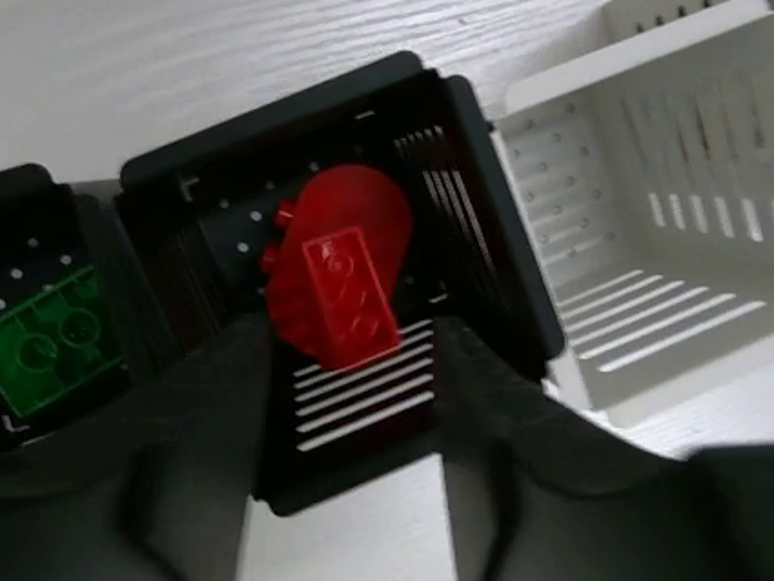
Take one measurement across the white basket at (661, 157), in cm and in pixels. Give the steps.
Actual size ~ 8.5 cm
Edges: (640, 34), (728, 377)
Size in the image = sqrt((728 - 640)**2 + (377 - 34)**2) = 354 px
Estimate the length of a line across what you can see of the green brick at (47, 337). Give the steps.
Actual size ~ 3.2 cm
Edges: (27, 302), (76, 388)
Size in the image = sqrt((76 - 27)**2 + (388 - 302)**2) = 99 px
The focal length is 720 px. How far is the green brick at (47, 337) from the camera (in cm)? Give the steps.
Depth = focal length * actual size / size in the image = 720 * 3.2 / 99 = 23.3 cm
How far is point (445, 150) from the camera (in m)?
0.18
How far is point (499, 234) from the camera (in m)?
0.16
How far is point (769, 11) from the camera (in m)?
0.17
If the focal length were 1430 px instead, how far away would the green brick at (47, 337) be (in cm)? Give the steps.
Depth = focal length * actual size / size in the image = 1430 * 3.2 / 99 = 46.2 cm
